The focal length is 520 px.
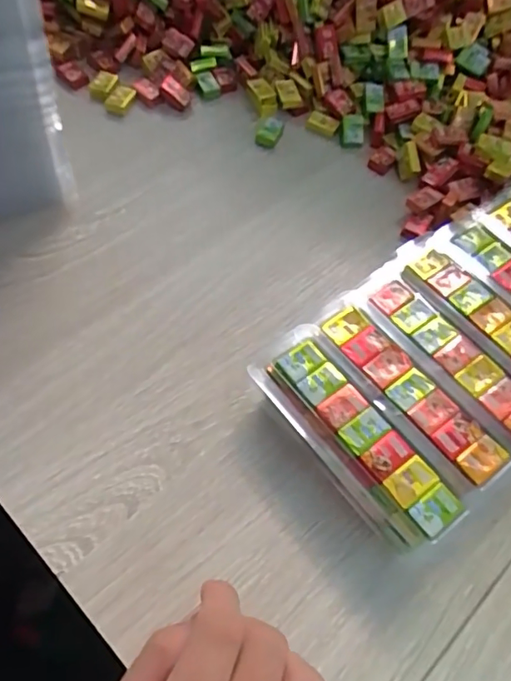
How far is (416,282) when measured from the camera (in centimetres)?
33.4

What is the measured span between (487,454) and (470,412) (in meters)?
0.03

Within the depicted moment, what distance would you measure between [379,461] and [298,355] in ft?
0.24

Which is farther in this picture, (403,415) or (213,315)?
(213,315)

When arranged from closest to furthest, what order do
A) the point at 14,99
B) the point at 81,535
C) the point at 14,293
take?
the point at 81,535 → the point at 14,99 → the point at 14,293

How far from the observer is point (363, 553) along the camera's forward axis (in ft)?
0.92

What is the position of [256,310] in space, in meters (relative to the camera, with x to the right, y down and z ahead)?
(0.001, -0.020, 0.364)

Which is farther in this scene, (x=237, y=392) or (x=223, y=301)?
(x=223, y=301)

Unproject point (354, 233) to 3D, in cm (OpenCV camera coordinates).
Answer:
(7.5, -8.0, 40.9)

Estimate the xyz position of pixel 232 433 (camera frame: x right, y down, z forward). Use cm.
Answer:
(-1.4, 5.7, 31.4)

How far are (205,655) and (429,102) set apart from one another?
44.2 centimetres

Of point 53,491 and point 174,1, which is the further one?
point 174,1

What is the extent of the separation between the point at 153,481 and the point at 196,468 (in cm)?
2.6

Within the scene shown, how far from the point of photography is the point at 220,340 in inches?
13.71

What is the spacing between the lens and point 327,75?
18.20 inches

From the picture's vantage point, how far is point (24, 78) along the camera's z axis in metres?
0.30

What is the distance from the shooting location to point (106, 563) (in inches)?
10.50

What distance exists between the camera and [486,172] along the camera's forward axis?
41.4 centimetres

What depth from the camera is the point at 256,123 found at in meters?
0.46

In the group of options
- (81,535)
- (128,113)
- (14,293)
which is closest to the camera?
(81,535)

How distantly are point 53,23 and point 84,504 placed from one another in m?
0.42

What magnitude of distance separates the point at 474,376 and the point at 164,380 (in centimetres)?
18.5

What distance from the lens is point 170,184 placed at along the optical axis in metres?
0.42
